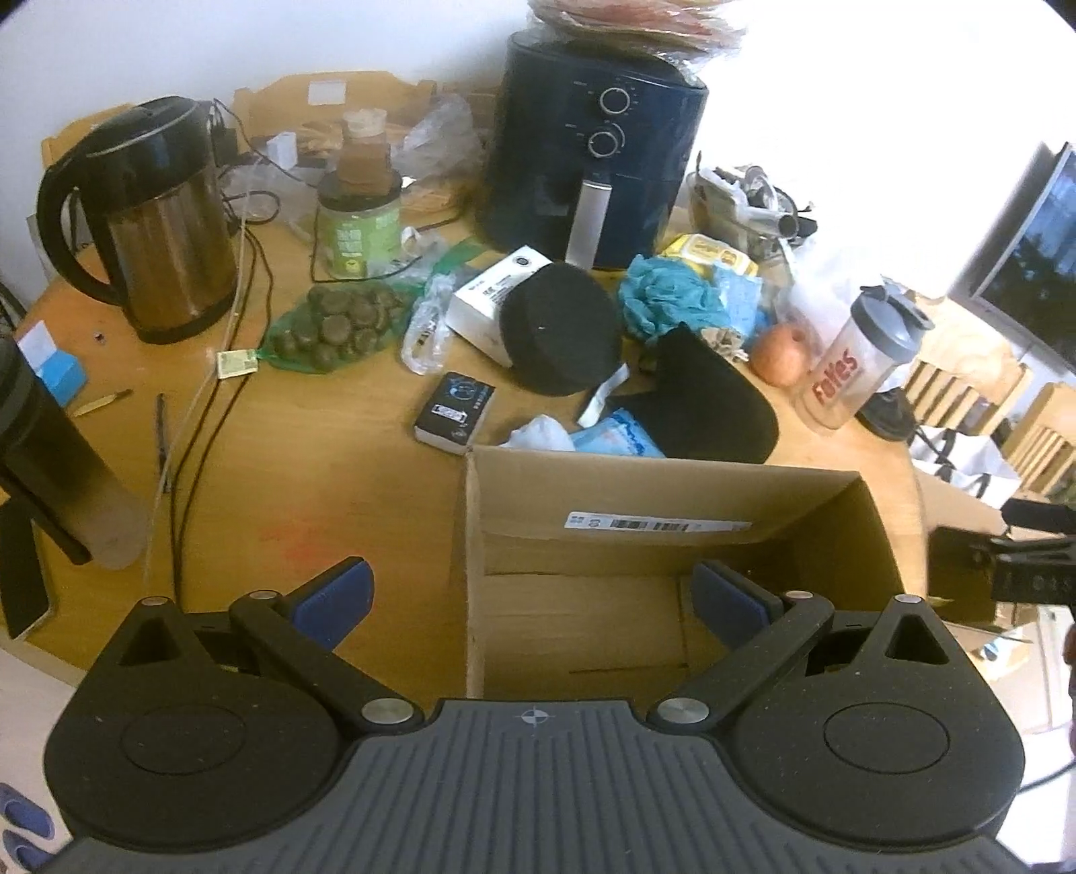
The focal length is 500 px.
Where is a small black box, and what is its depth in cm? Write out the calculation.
Location: (454, 409)
Edges: (426, 401), (479, 424)
Span in the image = √((479 - 426)² + (424 - 401)²) = 58 px
Real span ≈ 5.3 cm
Distance from the camera = focal length × real span / span in the image = 500 × 5.3 / 58 = 45.7 cm
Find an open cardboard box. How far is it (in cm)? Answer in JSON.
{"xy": [666, 498], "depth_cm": 28.7}
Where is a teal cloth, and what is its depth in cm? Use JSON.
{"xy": [666, 295], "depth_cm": 50.2}
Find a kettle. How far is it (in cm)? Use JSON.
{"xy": [158, 216], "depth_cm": 35.3}
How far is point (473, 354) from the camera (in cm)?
51.7
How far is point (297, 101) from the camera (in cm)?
69.5
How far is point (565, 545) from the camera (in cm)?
33.0
